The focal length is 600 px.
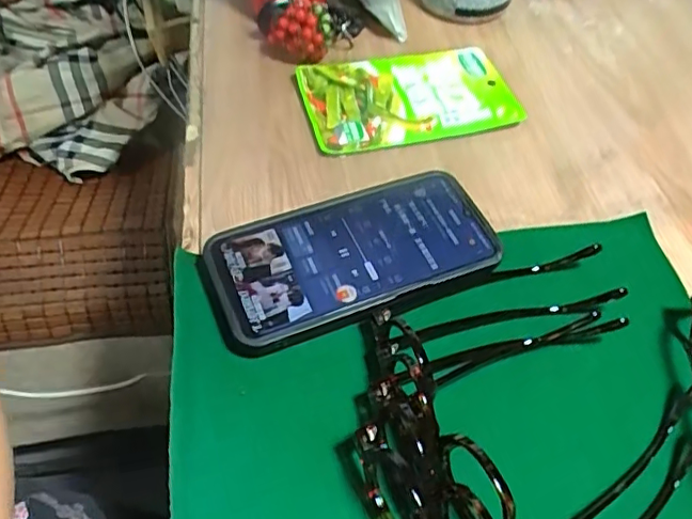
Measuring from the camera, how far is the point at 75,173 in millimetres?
936

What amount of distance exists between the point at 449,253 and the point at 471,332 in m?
0.05

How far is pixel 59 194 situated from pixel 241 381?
2.485 feet

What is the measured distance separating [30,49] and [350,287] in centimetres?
98.2

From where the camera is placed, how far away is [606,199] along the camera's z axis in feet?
1.35

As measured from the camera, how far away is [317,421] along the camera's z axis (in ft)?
0.98

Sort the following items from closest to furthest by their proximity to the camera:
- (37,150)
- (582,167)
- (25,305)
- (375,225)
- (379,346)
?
(379,346) → (375,225) → (582,167) → (25,305) → (37,150)

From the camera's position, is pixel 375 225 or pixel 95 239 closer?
pixel 375 225

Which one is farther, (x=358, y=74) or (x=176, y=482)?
(x=358, y=74)

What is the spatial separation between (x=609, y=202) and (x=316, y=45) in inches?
10.04

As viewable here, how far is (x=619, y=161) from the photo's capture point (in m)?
0.43

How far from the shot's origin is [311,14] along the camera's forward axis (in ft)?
1.54

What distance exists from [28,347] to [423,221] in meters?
0.71

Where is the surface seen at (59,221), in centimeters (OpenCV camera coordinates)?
(-41.8, -5.5, 87.4)

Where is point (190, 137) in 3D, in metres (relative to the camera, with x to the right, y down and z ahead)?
(-0.117, -0.092, 0.451)

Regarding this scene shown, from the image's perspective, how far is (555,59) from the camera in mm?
509

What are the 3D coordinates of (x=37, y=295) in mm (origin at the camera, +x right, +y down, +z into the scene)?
(-429, 50, 835)

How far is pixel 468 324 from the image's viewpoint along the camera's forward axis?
1.088 feet

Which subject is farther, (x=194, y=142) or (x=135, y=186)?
(x=135, y=186)

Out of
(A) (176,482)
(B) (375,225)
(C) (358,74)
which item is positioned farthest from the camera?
(C) (358,74)

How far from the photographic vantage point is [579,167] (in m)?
0.42

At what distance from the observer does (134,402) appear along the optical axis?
0.88 metres

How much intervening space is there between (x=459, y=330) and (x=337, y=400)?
78 millimetres
